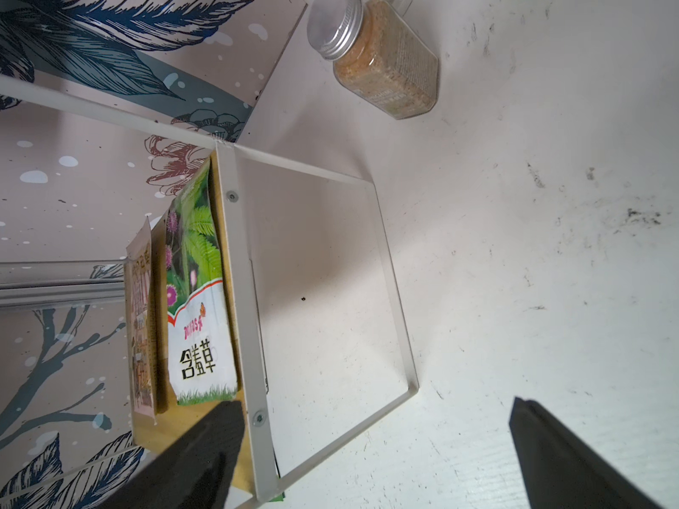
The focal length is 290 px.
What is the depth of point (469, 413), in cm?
24.5
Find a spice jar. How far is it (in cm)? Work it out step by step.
Position in the image: (386, 66)
Opposite edges: (340, 82), (407, 24)
Apparent size = sqrt((407 - 340)**2 + (82 - 24)**2) = 89 px
True size ~ 6.4 cm
Distance = focal length * true size / apparent size = 290 * 6.4 / 89 = 20.9 cm
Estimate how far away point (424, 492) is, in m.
0.27
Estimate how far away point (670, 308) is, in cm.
16.9
